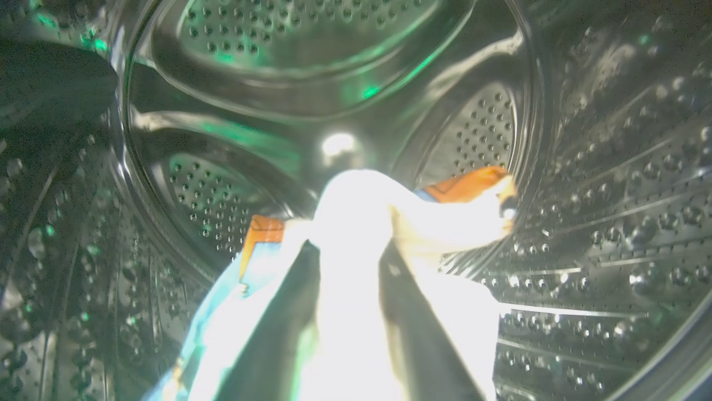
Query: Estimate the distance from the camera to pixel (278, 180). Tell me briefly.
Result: In camera coordinates, pixel (278, 180) has a depth of 34.4 cm.
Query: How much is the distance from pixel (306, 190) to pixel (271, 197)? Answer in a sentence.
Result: Measured in 3D, the distance from pixel (306, 190) to pixel (271, 197) is 4.8 cm.
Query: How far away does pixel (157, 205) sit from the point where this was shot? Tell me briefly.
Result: The photo places pixel (157, 205) at a depth of 32.0 cm.
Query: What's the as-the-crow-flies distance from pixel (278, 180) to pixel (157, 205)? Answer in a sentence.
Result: A straight line from pixel (278, 180) to pixel (157, 205) would be 14.7 cm long.
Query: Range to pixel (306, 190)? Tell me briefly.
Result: The camera is separated from pixel (306, 190) by 34.7 cm.
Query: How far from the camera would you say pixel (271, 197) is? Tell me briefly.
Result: The z-distance from the camera to pixel (271, 197) is 35.2 cm.
